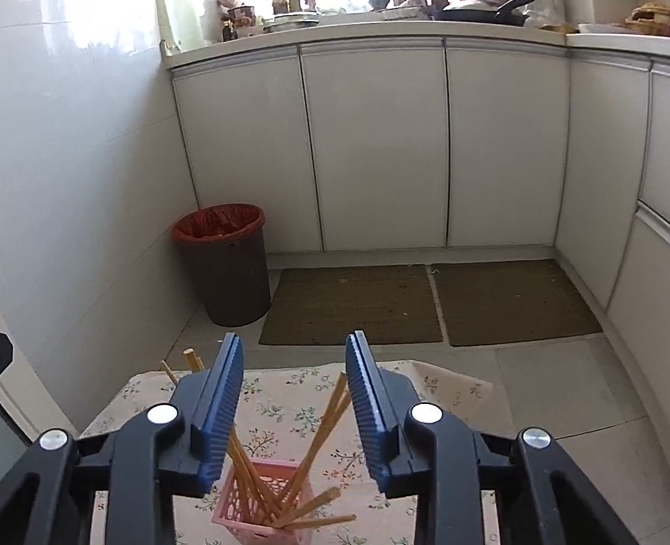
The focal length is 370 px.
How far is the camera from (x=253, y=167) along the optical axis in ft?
3.51

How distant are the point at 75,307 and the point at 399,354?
75.4cm

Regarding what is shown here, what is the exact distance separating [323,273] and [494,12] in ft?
3.38

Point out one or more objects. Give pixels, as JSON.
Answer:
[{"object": "pink holder", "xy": [263, 518]}]

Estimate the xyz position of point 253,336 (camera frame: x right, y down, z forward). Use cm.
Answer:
(-22.4, 17.9, 101.1)

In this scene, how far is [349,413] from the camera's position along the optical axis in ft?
1.52

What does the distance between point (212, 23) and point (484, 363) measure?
1478 mm

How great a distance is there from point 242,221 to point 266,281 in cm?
19.3

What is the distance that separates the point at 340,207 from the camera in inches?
44.21

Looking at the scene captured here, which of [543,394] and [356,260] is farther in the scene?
[356,260]

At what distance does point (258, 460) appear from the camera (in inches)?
12.51

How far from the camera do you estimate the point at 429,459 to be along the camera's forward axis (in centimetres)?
7.1

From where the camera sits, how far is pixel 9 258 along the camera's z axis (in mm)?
437

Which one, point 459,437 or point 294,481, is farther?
point 294,481

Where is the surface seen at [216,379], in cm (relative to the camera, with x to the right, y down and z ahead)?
(-3.0, 2.8, 9.1)

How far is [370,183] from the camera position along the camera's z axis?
1.07 meters

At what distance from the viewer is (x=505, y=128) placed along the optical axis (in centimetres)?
94.0

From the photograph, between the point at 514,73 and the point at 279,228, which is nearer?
the point at 514,73
